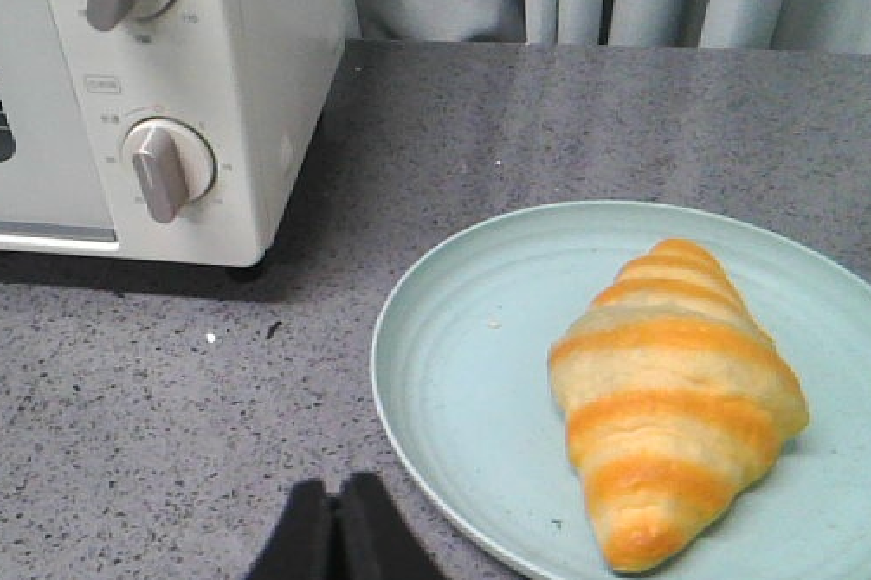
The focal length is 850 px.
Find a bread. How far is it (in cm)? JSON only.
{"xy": [679, 397], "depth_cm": 27.1}
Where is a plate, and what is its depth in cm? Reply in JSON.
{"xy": [471, 319], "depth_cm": 36.0}
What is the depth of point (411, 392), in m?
0.326
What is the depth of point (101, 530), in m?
0.293
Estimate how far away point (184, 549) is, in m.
0.286
